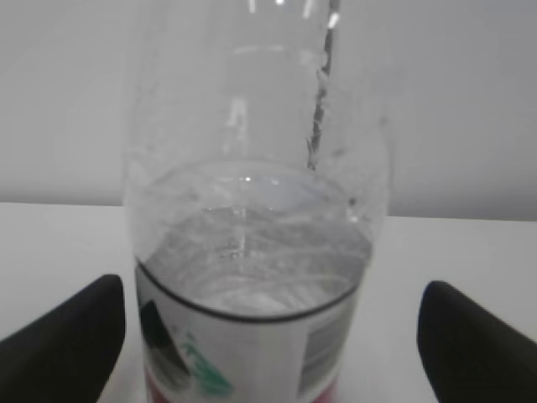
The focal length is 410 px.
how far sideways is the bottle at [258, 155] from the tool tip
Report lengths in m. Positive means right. -0.013
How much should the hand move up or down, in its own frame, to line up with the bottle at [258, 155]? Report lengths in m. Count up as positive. -0.025
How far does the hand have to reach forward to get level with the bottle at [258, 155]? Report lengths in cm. 22.6
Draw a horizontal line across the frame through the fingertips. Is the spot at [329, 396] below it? yes
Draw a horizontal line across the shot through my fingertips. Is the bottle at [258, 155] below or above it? above
